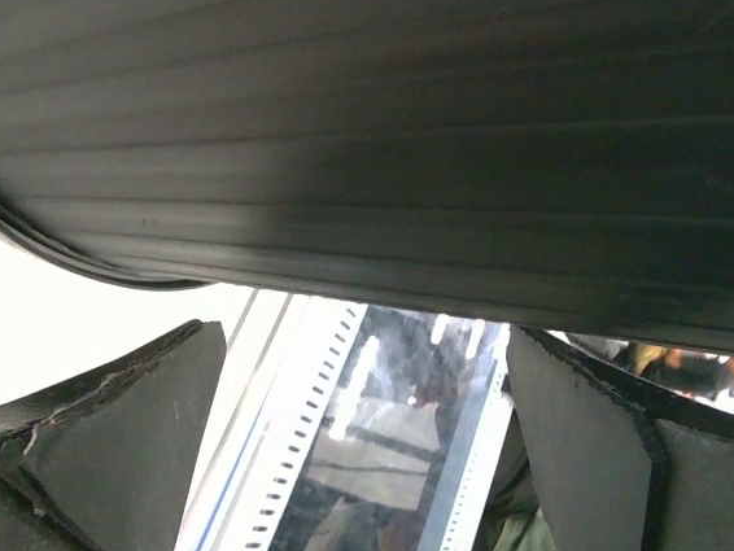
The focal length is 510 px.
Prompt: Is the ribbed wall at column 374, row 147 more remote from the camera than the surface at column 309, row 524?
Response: nope

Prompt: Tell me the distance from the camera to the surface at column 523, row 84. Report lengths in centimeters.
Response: 7.4

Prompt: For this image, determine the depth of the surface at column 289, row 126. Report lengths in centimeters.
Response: 9.8

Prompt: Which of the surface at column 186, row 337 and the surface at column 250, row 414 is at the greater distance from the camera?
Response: surface at column 250, row 414

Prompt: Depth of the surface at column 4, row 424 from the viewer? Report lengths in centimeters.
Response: 7.1

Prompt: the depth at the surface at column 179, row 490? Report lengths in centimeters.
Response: 11.8

